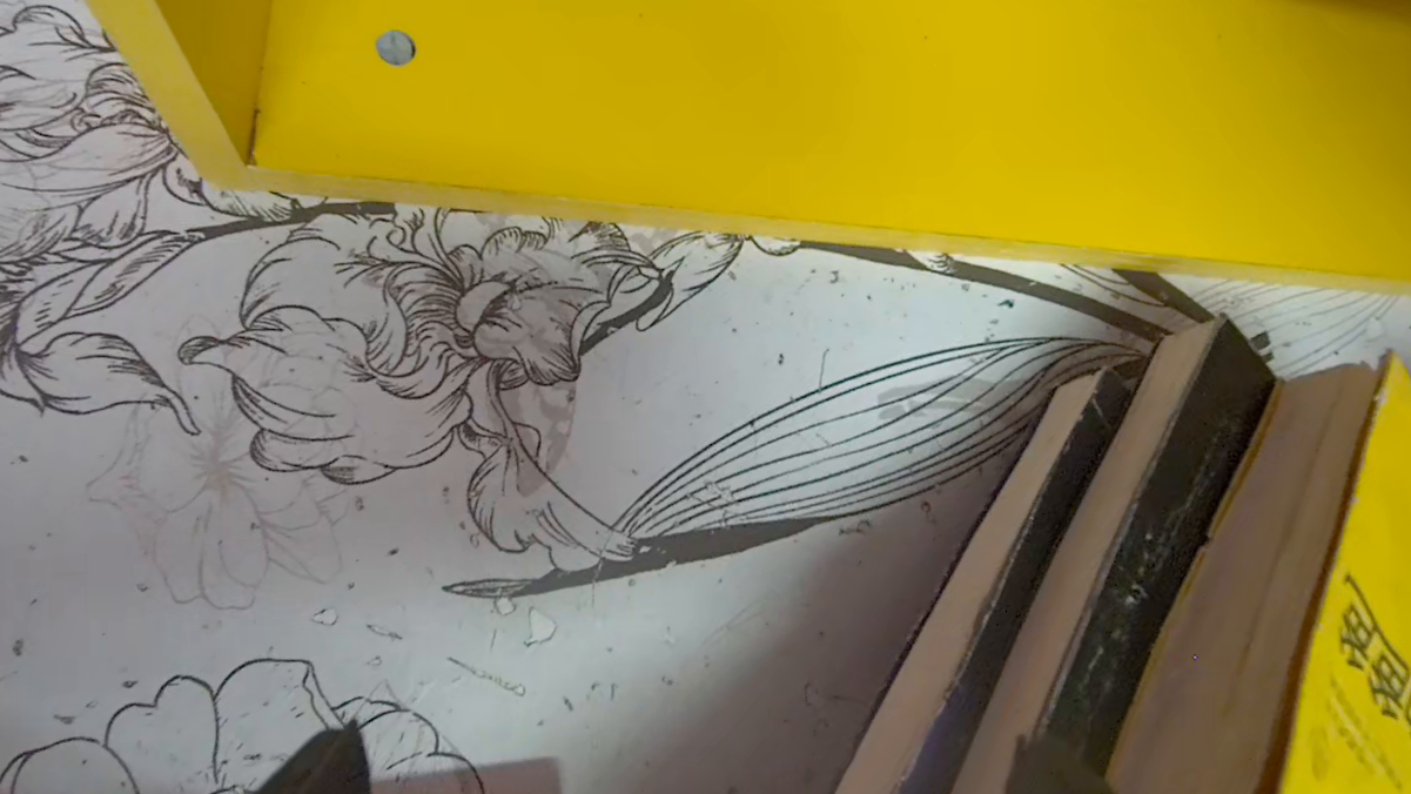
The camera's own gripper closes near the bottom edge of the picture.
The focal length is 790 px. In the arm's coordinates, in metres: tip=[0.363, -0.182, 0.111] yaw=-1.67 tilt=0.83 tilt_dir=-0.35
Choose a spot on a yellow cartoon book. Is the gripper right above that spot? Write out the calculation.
Yellow cartoon book: at (1343, 661)
Where the gripper would land: (565, 706)
Gap right in the image ≈ 0.143 m
Gap up in the image ≈ 0.009 m
Image right, in the arm's axes = (cos(yaw), sin(yaw)) = (cos(-1.67), sin(-1.67)) = (-0.099, -0.995)
Image up, in the arm's axes = (-sin(yaw), cos(yaw)) = (0.995, -0.099)
Move = gap right × image right + gap up × image up = 0.143 × (-0.099, -0.995) + 0.009 × (0.995, -0.099) = (-0.005, -0.143) m
Goal = tip + move = (0.363, -0.182) + (-0.005, -0.143) = (0.358, -0.325) m
Length of the move = √((-0.005)² + (-0.143)²) = 0.143 m
Lined up (within 0.02 m)? 0.143 ≥ 0.02, so no
